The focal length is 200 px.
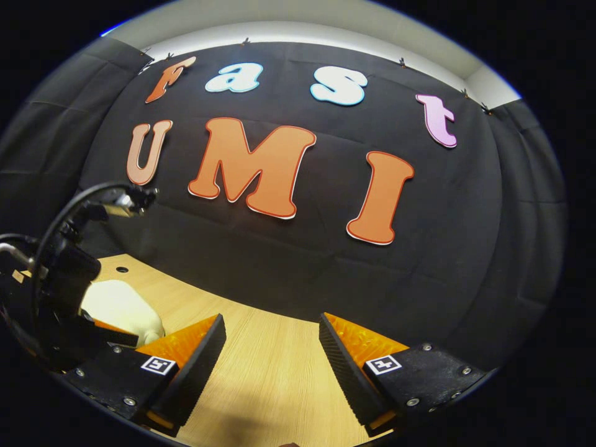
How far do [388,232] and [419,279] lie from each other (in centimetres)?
23.5

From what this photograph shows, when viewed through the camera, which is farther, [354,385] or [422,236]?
[422,236]

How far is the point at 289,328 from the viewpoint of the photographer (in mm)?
592

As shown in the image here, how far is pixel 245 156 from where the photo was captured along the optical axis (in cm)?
57.4

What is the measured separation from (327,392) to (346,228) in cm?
50.8

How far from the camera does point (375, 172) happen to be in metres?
0.561

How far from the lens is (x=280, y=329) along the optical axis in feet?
1.872

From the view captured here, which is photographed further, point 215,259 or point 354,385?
point 215,259

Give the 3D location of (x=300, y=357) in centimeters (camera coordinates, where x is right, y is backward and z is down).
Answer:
(2.3, -44.7, 41.0)

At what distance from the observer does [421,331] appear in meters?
0.612

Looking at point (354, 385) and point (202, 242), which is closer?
point (354, 385)

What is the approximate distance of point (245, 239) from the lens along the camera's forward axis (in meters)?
0.612

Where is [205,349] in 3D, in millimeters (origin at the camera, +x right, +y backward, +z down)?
(-47, -81, 76)

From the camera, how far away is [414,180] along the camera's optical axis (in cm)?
55.7

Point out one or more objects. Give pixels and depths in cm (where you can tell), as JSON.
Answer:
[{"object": "suitcase", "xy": [118, 307]}, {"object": "black cloth wall", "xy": [304, 248], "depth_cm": 60.5}]

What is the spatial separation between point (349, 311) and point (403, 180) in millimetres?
510

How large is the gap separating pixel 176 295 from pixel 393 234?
2.428 feet

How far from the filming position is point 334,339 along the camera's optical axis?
0.324 ft
